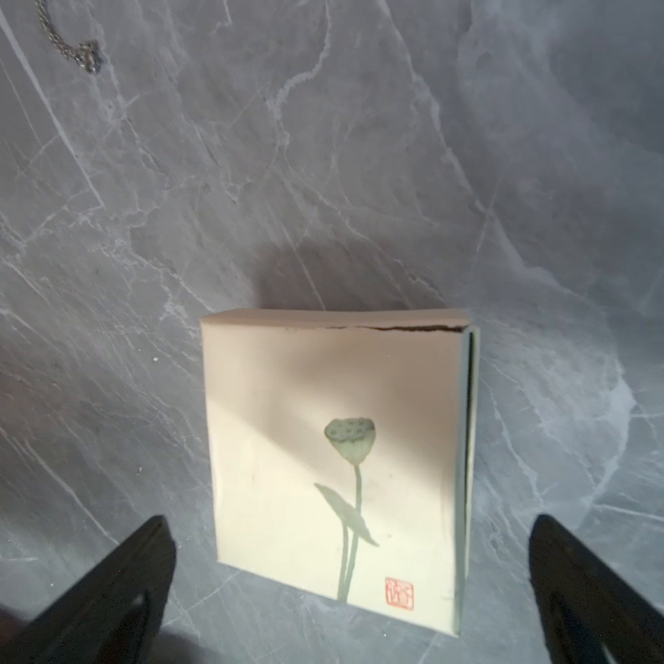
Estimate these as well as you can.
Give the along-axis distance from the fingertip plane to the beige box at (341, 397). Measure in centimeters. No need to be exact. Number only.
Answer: 3
